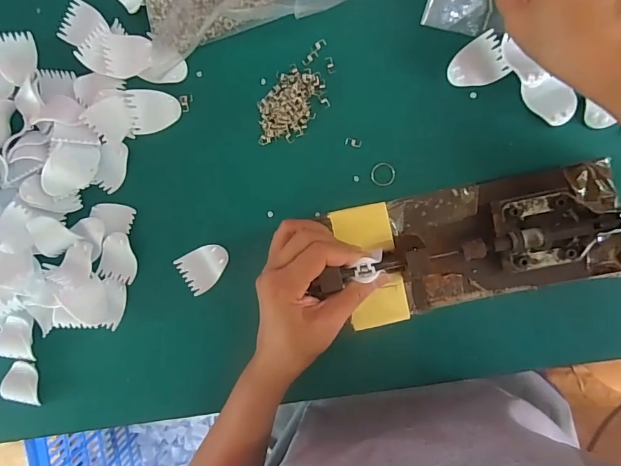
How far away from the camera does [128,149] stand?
0.39 meters

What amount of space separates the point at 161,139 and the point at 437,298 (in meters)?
0.29

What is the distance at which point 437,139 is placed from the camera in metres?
0.38

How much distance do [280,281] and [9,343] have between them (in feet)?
0.96

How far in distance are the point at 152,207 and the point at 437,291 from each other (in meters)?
0.28

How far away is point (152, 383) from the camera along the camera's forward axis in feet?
1.31

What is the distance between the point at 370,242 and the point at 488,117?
0.15 m

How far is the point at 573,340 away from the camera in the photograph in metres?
0.46

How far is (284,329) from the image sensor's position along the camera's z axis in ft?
1.07

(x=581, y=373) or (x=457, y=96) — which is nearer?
(x=457, y=96)

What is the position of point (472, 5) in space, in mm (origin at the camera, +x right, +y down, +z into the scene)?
(134, -191, 370)

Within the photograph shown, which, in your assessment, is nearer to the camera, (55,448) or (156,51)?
(156,51)

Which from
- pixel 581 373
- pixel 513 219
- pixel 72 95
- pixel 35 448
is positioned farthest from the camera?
pixel 581 373

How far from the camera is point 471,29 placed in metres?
0.37

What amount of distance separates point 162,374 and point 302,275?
19.6 cm

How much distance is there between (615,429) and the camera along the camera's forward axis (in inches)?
23.64

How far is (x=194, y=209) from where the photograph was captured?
398 mm

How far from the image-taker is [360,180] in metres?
0.39

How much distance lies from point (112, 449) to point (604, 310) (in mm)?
1041

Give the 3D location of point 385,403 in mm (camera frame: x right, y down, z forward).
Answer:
(72, 166, 412)

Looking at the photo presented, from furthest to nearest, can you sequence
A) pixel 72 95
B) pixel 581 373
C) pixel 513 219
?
pixel 581 373 > pixel 72 95 > pixel 513 219

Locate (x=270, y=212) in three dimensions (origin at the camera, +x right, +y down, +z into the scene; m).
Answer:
(-0.038, -0.019, 0.389)

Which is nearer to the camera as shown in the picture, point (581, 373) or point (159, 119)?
point (159, 119)
